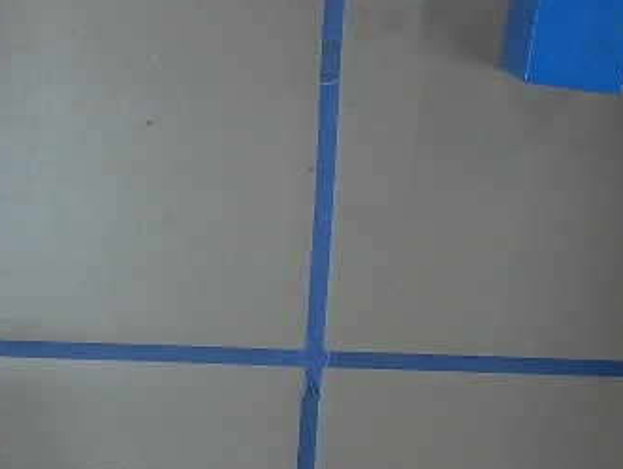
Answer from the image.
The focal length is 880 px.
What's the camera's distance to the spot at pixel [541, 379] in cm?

50.6 centimetres

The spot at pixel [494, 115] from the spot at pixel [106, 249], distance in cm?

22.0 centimetres

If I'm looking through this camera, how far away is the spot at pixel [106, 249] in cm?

47.7 centimetres

